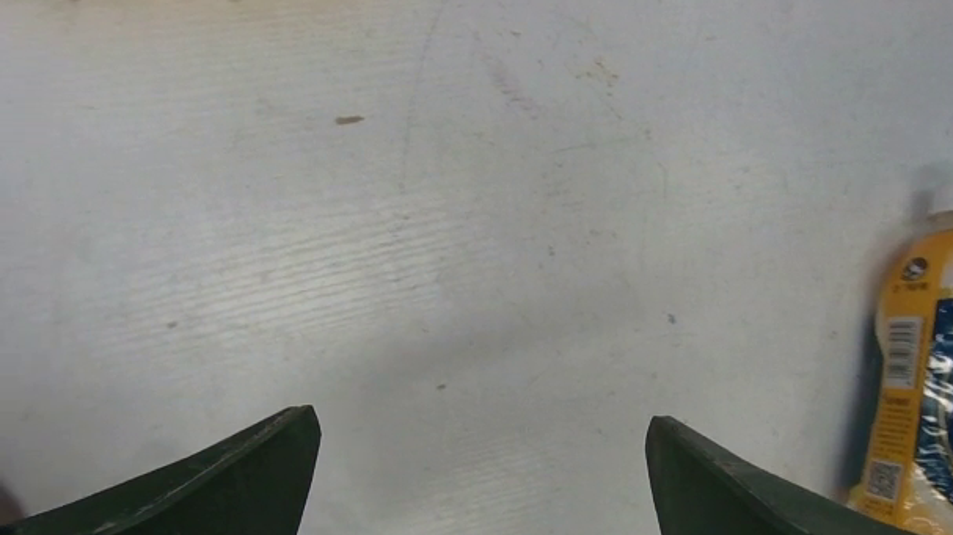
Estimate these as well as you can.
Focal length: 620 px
Relative to the gripper, the bottle at pixel (x=927, y=482) is on the right.
